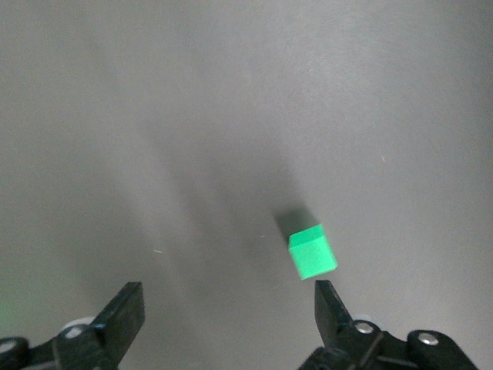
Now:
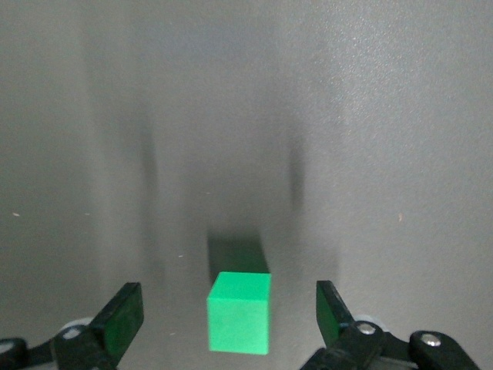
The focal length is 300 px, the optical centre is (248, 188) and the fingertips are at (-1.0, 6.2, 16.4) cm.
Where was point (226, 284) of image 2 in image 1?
[296, 239]
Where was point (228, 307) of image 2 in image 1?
[303, 249]
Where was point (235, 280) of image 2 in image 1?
[300, 234]
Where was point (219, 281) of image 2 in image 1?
[291, 240]
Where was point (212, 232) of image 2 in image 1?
[275, 213]
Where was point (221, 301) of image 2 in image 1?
[297, 247]
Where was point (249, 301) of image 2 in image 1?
[314, 241]
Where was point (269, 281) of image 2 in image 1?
[321, 227]
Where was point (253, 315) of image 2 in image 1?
[319, 249]
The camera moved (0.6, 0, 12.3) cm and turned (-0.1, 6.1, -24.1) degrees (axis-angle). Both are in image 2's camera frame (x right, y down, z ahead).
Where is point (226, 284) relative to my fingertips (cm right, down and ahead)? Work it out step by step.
Match in image 1: (296, 239)
Lens distortion: small
With the camera's turn undone = (296, 239) rotated by (0.1, -6.1, 24.1) degrees = (240, 247)
Shift in y = 247 − 284 = -37 px
Pixels from centre = 247 − 188 = 59 px
Depth = (focal length × move down − pixels from centre × move ahead) ÷ shift = (300 × 0 − 59 × 12.3) ÷ (-37) = (0 − 725.7) ÷ (-37) = -725.7 ÷ (-37) = 19.6 cm
Right of the camera = (x − centre x) × depth ÷ focal length = (226 − 248) × 19.6 ÷ 300 = -1.4 cm
Down from the camera = (y − centre y) × depth ÷ focal length = (284 − 188) × 19.6 ÷ 300 = 6.3 cm
From the fingertips = (right, down, depth) − fingertips = (-1.4, 6.3, 19.6) − (-1.0, 6.2, 16.4) = (-0.4, 0.1, 3.2) cm
Between the fingers? no
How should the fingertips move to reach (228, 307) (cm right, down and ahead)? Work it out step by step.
Match in image 1: (303, 249)
Lens distortion: small
With the camera's turn undone = (303, 249) rotated by (0.1, -6.1, 24.1) degrees = (242, 258)
Shift in y = 258 − 307 = -49 px
Pixels from centre = 258 − 188 = 70 px
Depth = (focal length × move down − pixels from centre × move ahead) ÷ shift = (300 × 0 − 70 × 12.3) ÷ (-49) = (0 − 861) ÷ (-49) = -861 ÷ (-49) = 17.6 cm
Right of the camera = (x − centre x) × depth ÷ focal length = (228 − 248) × 17.6 ÷ 300 = -1.2 cm
Down from the camera = (y − centre y) × depth ÷ focal length = (307 − 188) × 17.6 ÷ 300 = 7.0 cm
From the fingertips = (right, down, depth) − fingertips = (-1.2, 7.0, 17.6) − (-1.0, 6.2, 16.4) = (-0.2, 0.8, 1.2) cm
Between the fingers? maybe
